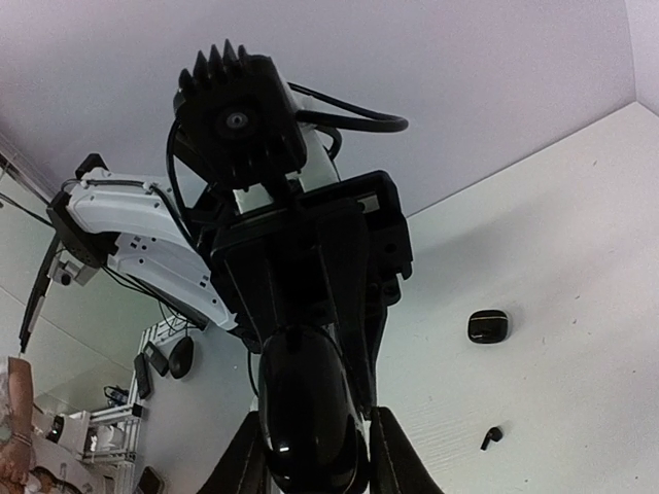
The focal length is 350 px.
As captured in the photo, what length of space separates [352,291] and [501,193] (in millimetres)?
523

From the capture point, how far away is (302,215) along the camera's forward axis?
0.163 m

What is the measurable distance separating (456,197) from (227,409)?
0.565 metres

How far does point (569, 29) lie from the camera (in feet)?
1.302

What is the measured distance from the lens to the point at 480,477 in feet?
1.037

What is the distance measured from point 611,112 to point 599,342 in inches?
18.61

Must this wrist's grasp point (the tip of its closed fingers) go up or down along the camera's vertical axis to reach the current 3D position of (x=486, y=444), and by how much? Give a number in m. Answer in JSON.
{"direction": "down", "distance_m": 0.174}

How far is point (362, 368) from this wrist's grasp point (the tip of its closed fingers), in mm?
29

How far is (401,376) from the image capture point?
0.460 m

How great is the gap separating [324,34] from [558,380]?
0.528 meters

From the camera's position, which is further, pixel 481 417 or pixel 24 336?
pixel 24 336

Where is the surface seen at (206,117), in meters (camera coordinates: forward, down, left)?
(0.108, -0.043, 0.038)

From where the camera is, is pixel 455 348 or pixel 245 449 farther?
pixel 455 348

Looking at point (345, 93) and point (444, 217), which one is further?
point (444, 217)

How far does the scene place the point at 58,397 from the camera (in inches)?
75.61

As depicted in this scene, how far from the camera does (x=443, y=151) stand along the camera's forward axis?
554 mm

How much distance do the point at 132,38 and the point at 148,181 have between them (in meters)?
0.242

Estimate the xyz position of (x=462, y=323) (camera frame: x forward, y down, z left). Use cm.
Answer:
(45.7, 10.5, -19.4)

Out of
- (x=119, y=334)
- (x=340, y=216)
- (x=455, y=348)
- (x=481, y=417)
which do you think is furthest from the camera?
(x=119, y=334)

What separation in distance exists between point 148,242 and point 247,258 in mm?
325

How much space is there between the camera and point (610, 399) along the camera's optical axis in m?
0.279

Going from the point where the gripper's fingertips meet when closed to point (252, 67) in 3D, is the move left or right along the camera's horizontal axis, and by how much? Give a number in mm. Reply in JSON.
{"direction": "left", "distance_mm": 21}

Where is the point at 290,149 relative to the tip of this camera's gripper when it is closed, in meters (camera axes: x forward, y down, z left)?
(0.034, -0.088, 0.011)

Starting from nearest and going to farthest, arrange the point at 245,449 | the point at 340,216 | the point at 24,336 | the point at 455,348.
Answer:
1. the point at 245,449
2. the point at 340,216
3. the point at 455,348
4. the point at 24,336

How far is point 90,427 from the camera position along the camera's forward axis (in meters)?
0.773

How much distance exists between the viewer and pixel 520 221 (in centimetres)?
49.5

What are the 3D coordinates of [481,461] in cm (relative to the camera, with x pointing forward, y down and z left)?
(32.8, 24.6, -18.3)
